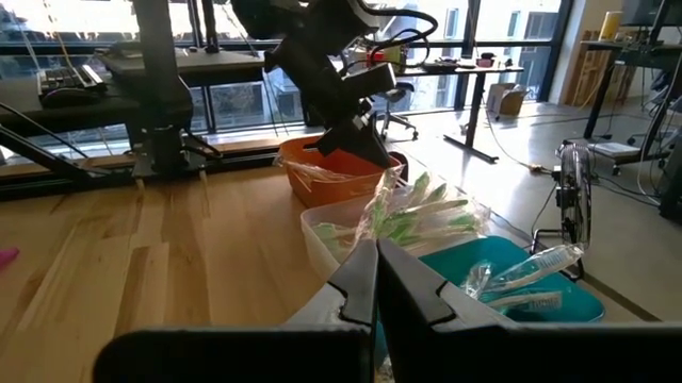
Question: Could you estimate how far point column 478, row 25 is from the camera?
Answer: 420.2 centimeters

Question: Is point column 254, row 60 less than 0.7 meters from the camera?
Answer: no

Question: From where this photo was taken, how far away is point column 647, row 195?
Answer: 247.4 centimeters

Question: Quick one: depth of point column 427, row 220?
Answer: 39.4 centimeters

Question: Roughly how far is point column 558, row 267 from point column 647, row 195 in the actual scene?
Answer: 292.7 centimeters

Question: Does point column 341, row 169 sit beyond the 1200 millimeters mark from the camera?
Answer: no

